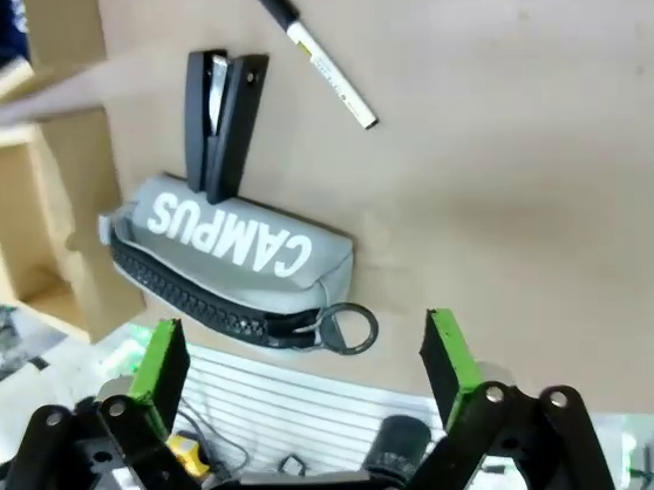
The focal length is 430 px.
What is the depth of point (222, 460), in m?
0.799
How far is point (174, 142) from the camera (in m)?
0.371
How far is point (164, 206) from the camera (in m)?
0.357
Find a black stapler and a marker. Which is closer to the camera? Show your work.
Black stapler: at (223, 86), depth ≈ 29.8 cm
Marker: at (285, 14), depth ≈ 26.9 cm
Comparison: 26.9 < 29.8
Closer: marker
